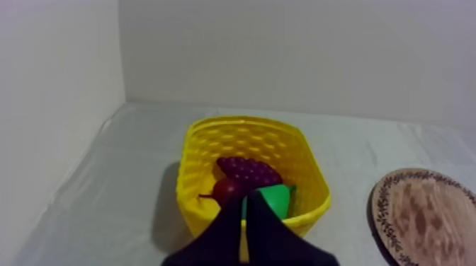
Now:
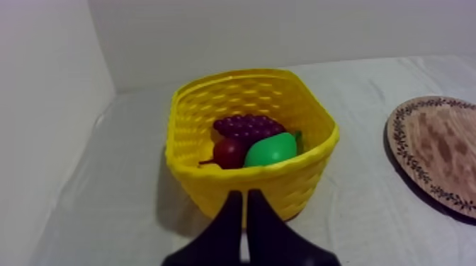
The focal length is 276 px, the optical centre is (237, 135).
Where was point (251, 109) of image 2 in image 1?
[254, 153]
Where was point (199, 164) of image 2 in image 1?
[199, 196]
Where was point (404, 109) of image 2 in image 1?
[392, 177]
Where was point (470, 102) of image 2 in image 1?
[455, 180]
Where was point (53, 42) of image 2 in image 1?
[78, 41]
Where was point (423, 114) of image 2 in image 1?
[408, 185]
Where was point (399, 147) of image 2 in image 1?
[379, 214]
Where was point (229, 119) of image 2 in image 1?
[232, 159]
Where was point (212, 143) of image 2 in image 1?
[213, 179]
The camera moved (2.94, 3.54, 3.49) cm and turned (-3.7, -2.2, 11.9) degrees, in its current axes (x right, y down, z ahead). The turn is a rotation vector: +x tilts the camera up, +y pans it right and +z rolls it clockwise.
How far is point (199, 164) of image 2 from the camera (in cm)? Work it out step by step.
Match in image 1: (199, 196)
Lens distortion: small
Corrected for the turn = (199, 196) rotated by (3.7, 2.2, -11.9) degrees = (221, 183)
Parallax in x = 221 - 199 = 22 px
Pixels from centre = 221 - 237 = -16 px
Depth = (focal length · move right - pixels from centre · move ahead) / parallax = (276 · 2.94 - (-16) · 3.49) / 22 = (811.44 - (-55.84)) / 22 = 867.28 / 22 = 39.4 cm
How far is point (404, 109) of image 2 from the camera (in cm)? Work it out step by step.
Match in image 1: (392, 177)
Lens distortion: too large to triangulate
Estimated depth ≈ 44.9 cm
